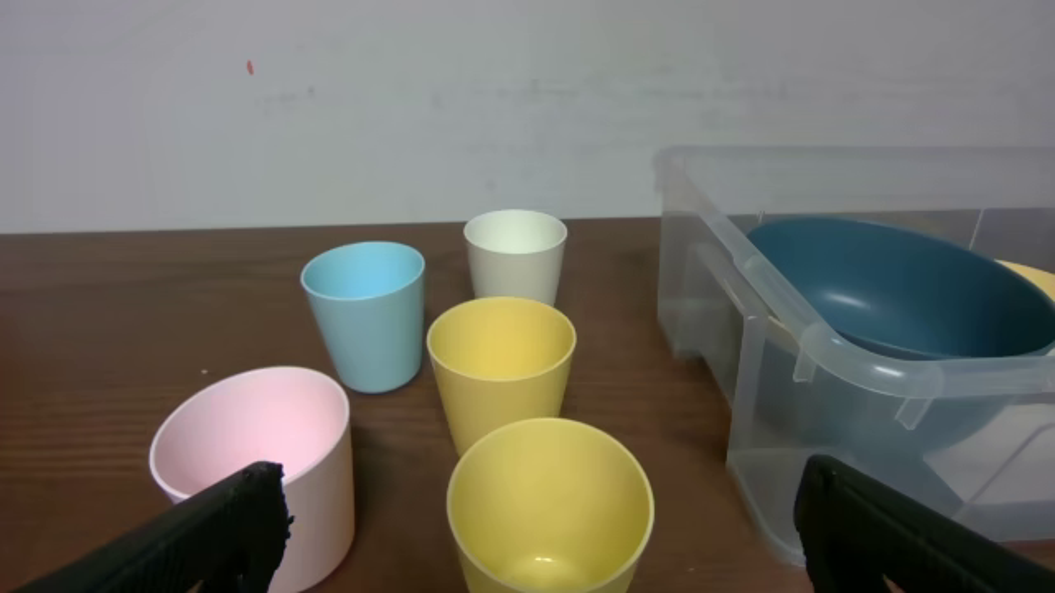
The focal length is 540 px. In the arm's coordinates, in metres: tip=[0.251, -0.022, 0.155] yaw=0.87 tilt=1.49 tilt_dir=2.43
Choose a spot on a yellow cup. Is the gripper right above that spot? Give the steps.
Yellow cup: at (551, 508)
Where the gripper would land: below the picture
Error right in the picture ~ 0.016 m
Error up in the picture ~ 0.094 m
Picture right, in the arm's axes = (cos(yaw), sin(yaw)) = (cos(0.87), sin(0.87)) = (0.645, 0.764)
Picture up, in the arm's axes = (-sin(yaw), cos(yaw)) = (-0.764, 0.645)
Move = error right * picture right + error up * picture up = 0.016 * (0.645, 0.764) + 0.094 * (-0.764, 0.645) = (-0.061, 0.073) m
Target = tip + move = (0.251, -0.022) + (-0.061, 0.073) = (0.190, 0.051) m
Length of the move = sqrt((-0.061)**2 + 0.073**2) = 0.095 m
Lined up (within 0.02 m)? 0.095 >= 0.02, so no
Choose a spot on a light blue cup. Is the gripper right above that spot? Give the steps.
Light blue cup: at (365, 279)
Where the gripper would land: below the picture
Error right in the picture ~ -0.108 m
Error up in the picture ~ 0.255 m
Picture right, in the arm's axes = (cos(yaw), sin(yaw)) = (cos(0.87), sin(0.87)) = (0.645, 0.764)
Picture up, in the arm's axes = (-sin(yaw), cos(yaw)) = (-0.764, 0.645)
Move = error right * picture right + error up * picture up = -0.108 * (0.645, 0.764) + 0.255 * (-0.764, 0.645) = (-0.264, 0.082) m
Target = tip + move = (0.251, -0.022) + (-0.264, 0.082) = (-0.013, 0.060) m
Length of the move = sqrt((-0.264)**2 + 0.082**2) = 0.276 m
Lined up (within 0.02 m)? 0.276 >= 0.02, so no
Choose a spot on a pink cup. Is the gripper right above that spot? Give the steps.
Pink cup: at (269, 414)
Where the gripper would land: below the picture
Error right in the picture ~ -0.122 m
Error up in the picture ~ 0.129 m
Picture right, in the arm's axes = (cos(yaw), sin(yaw)) = (cos(0.87), sin(0.87)) = (0.645, 0.764)
Picture up, in the arm's axes = (-sin(yaw), cos(yaw)) = (-0.764, 0.645)
Move = error right * picture right + error up * picture up = -0.122 * (0.645, 0.764) + 0.129 * (-0.764, 0.645) = (-0.177, -0.010) m
Target = tip + move = (0.251, -0.022) + (-0.177, -0.010) = (0.074, -0.032) m
Length of the move = sqrt((-0.177)**2 + (-0.010)**2) = 0.177 m
Lined up (within 0.02 m)? 0.177 >= 0.02, so no
